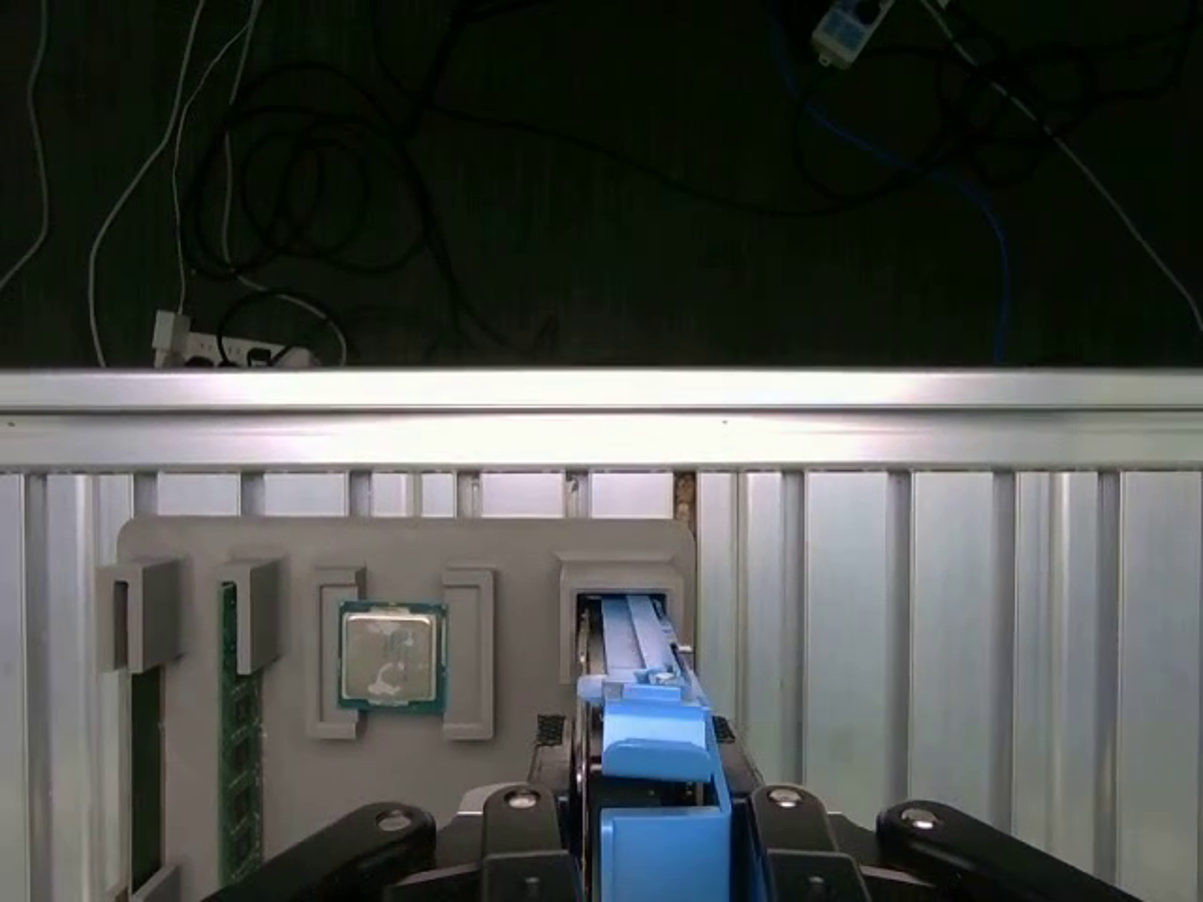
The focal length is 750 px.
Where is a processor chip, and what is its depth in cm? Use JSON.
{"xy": [390, 660], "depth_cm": 25.4}
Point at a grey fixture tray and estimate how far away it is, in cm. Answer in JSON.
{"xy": [405, 545], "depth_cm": 26.4}
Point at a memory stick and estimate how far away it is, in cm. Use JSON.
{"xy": [237, 750], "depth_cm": 24.8}
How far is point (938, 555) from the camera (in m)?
0.277
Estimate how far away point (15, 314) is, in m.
1.119
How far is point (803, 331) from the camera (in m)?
1.115
